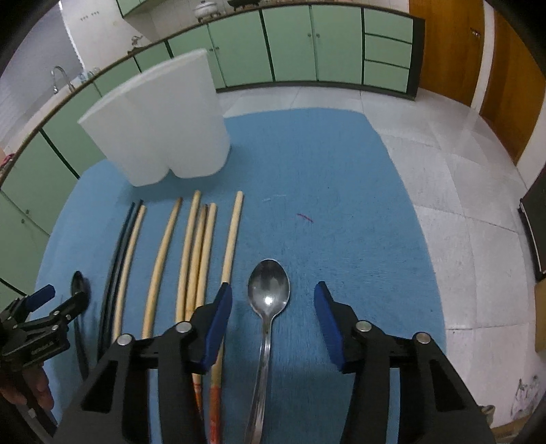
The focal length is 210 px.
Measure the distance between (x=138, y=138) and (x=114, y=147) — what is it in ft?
0.10

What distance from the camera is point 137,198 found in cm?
21.9

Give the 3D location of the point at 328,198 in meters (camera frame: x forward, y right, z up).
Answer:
(0.173, 0.047, 0.029)

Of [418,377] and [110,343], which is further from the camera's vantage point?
[110,343]

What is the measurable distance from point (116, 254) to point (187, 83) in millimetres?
182

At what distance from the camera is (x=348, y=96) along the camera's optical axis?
122.9cm

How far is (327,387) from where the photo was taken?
0.332 feet

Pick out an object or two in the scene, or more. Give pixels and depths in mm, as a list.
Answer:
- metal spoon [268,297]: 133 mm

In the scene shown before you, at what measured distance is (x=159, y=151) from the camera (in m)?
0.18

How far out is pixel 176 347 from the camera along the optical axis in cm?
6.1

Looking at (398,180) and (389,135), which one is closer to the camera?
(398,180)

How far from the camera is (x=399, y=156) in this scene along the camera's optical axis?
0.86 metres

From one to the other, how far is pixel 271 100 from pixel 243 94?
1.070ft

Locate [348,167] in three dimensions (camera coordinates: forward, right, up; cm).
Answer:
(18.8, 7.4, 6.4)

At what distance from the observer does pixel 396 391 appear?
0.289 ft

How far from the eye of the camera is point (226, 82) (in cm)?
150.6

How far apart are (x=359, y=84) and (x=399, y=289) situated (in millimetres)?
1735

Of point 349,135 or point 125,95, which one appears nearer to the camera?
point 125,95
